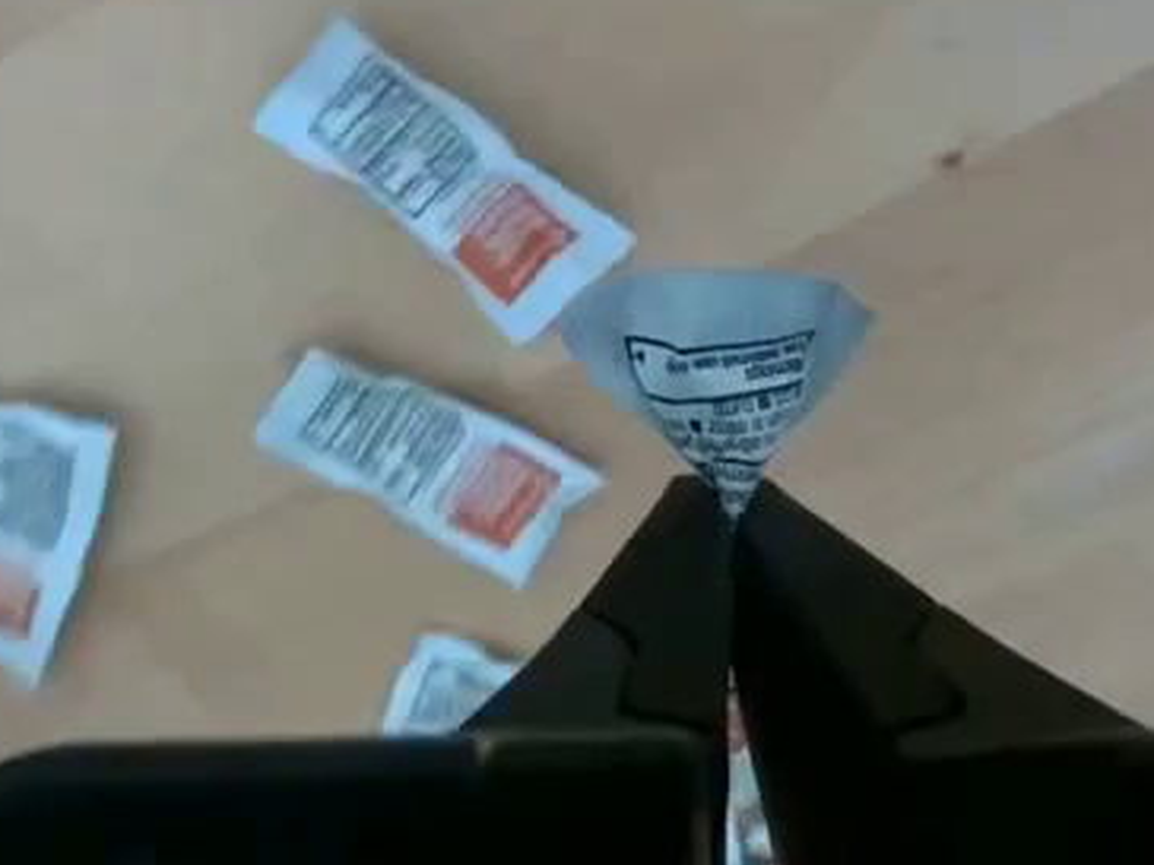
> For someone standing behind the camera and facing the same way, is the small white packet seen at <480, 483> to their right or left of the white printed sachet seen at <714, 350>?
Left
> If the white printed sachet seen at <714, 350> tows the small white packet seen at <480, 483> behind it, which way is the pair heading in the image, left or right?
Right
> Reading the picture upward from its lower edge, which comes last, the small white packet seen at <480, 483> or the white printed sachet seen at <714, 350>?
The white printed sachet
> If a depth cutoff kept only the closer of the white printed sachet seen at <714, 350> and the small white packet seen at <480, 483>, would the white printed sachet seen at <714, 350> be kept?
Yes
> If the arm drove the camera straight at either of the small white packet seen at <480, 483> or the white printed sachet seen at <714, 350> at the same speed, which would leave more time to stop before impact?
The small white packet
